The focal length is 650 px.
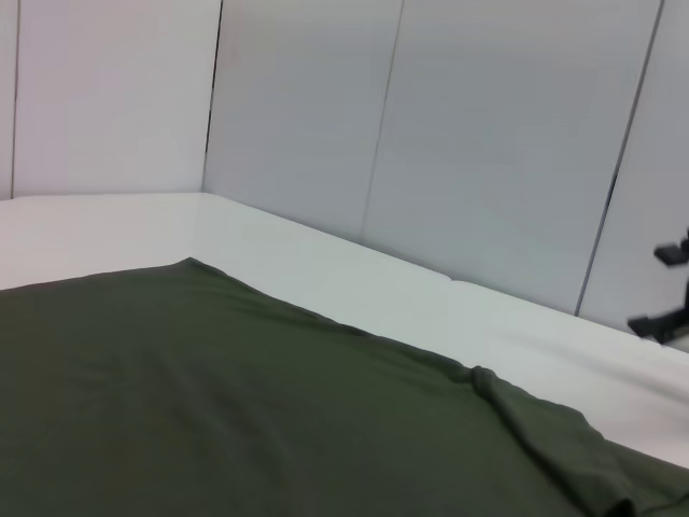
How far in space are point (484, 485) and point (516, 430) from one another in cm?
9.9

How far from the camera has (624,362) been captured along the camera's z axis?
0.797 m

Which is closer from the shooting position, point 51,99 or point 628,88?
point 628,88

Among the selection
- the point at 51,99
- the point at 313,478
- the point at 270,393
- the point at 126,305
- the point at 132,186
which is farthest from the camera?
the point at 132,186

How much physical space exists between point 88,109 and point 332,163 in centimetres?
41.8

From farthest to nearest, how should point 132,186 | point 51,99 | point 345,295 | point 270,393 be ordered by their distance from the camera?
point 132,186 > point 51,99 > point 345,295 > point 270,393

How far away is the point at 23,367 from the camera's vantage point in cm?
52.7

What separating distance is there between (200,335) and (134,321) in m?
0.069

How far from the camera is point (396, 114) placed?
109.0 cm

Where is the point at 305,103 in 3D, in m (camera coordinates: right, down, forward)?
(-0.058, -0.288, 1.186)

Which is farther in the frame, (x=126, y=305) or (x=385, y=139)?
(x=385, y=139)

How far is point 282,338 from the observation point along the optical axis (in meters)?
0.674

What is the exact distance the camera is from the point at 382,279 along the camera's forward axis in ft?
3.177

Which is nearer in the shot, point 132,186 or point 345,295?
point 345,295

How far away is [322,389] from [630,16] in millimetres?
663

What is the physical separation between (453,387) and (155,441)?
0.292 meters

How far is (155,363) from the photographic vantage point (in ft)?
1.881

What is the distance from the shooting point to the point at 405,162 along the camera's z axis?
109.4 centimetres

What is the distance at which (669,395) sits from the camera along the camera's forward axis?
0.716m

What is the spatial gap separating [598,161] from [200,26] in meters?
0.749

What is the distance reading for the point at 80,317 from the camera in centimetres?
64.0

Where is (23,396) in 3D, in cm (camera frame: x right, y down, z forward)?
(-23.0, 9.8, 48.6)

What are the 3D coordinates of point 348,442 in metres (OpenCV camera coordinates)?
(0.008, 0.136, 0.499)
